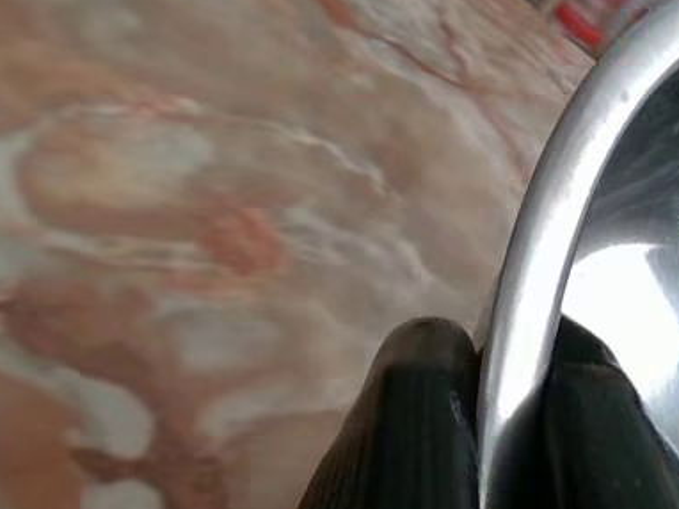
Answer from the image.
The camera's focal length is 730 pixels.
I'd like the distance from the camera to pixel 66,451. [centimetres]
About 21.4 centimetres from the camera.
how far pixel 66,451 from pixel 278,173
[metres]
It's about 0.179 metres.
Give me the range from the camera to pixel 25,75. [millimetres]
Somewhere near 318 millimetres.
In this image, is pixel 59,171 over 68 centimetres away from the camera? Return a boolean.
False
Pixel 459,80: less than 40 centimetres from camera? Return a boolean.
False
